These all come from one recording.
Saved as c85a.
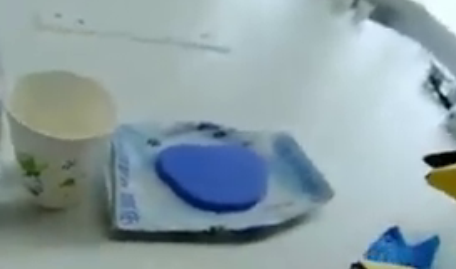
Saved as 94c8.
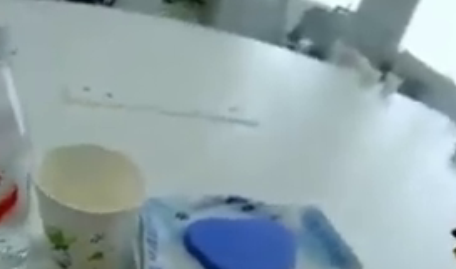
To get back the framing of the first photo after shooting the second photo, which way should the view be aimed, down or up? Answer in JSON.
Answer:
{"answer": "down"}
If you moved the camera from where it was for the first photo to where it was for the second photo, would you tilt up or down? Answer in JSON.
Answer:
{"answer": "up"}
